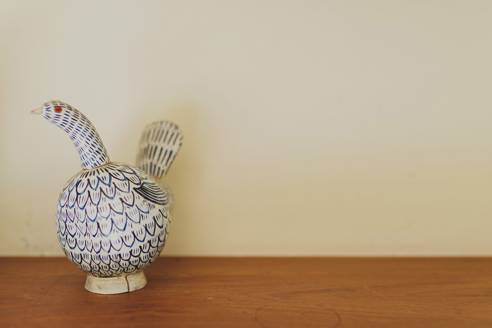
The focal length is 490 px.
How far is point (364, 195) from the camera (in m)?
0.537
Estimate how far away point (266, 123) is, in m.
0.531
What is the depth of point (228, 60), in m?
0.527
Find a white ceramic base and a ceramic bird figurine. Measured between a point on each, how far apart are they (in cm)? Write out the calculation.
White ceramic base: at (115, 283), depth ~ 41.7 cm
Ceramic bird figurine: at (113, 203), depth ~ 39.3 cm
Gap across the image ~ 7.0 cm
Depth gap = 41.7 - 39.3 = 2.4 cm
Straight-line distance = sqrt(gap across the image**2 + depth gap**2) = sqrt(7.0**2 + 2.4**2) = 7.4 cm
